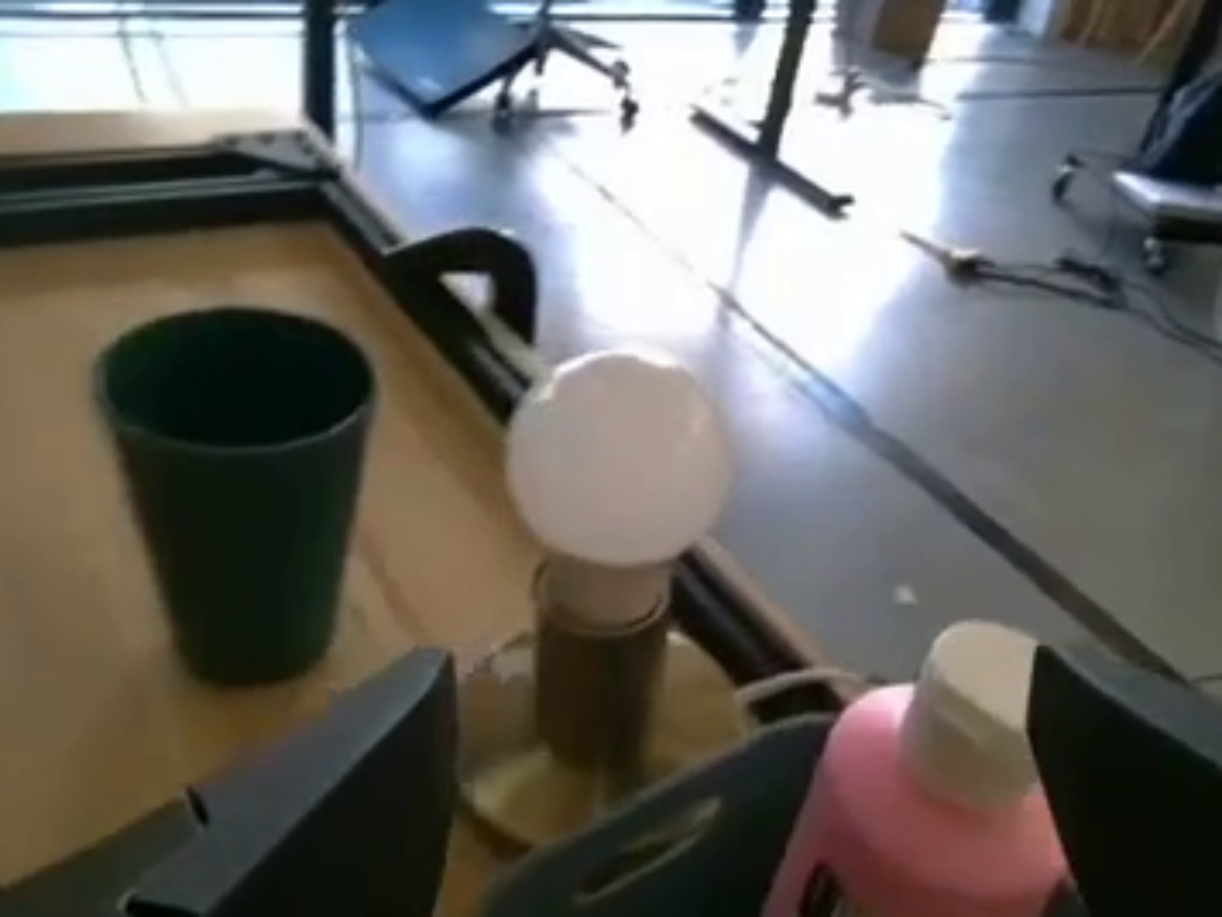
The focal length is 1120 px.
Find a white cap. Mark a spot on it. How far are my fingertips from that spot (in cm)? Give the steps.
Where the fingertips would meet: at (768, 682), depth ≈ 10.9 cm
White cap: at (962, 736), depth ≈ 19.2 cm
Ahead = object depth - fingertip depth = 19.2 - 10.9 = 8.3 cm
Right of the fingertips ≈ 4.2 cm
Down from the fingertips ≈ 2.4 cm
Straight-line distance = sqrt(ahead^2 + right^2 + down^2) = sqrt(8.3^2 + 4.2^2 + 2.4^2) = 9.6 cm
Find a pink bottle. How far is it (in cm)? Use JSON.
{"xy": [925, 860], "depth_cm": 19.5}
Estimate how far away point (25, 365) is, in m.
0.490
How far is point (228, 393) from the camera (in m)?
0.364
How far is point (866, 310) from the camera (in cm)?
262.0
